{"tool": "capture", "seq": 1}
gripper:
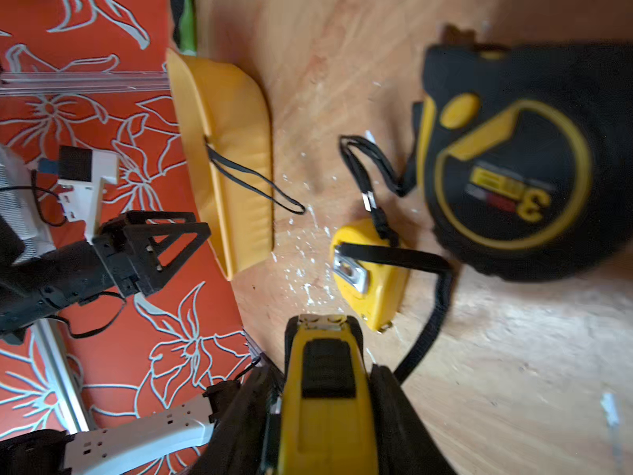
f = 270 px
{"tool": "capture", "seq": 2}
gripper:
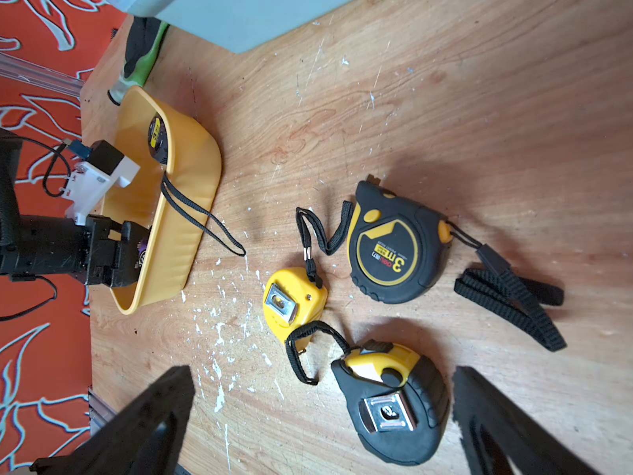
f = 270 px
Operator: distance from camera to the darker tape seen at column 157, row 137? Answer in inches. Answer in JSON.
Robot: {"answer_in": 13.3}
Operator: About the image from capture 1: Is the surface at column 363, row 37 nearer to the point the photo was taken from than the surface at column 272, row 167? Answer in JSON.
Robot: {"answer": true}
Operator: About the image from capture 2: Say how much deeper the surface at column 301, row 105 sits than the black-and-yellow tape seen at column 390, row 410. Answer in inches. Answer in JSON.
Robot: {"answer_in": 3.2}
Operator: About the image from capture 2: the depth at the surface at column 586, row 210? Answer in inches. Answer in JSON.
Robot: {"answer_in": 5.0}
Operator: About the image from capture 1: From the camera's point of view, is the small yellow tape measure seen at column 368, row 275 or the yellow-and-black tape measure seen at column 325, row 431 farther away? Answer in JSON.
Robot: {"answer": "small yellow tape measure"}
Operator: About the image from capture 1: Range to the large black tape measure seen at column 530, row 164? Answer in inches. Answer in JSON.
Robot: {"answer_in": 2.6}
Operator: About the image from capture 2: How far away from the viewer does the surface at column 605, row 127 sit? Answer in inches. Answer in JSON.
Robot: {"answer_in": 4.8}
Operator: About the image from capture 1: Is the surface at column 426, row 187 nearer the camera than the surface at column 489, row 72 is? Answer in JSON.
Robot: {"answer": false}
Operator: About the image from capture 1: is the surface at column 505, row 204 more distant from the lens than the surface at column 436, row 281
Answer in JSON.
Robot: {"answer": false}
